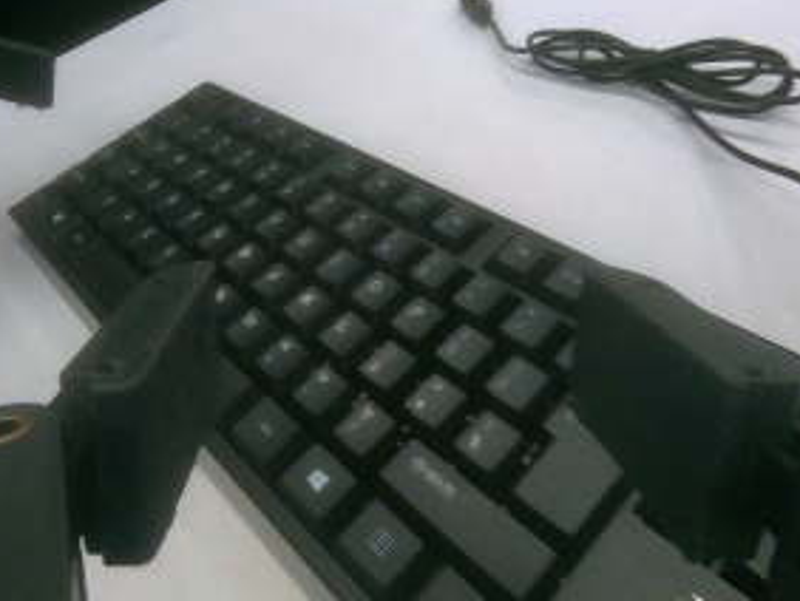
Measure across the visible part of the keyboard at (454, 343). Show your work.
True size ≈ 12.7 cm
Endpoints: (259, 509), (568, 247)
Apparent size = sqrt((568 - 259)^2 + (509 - 247)^2) = 405 px
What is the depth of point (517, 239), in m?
0.209
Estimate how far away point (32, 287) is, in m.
0.280
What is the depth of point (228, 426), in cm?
18.7
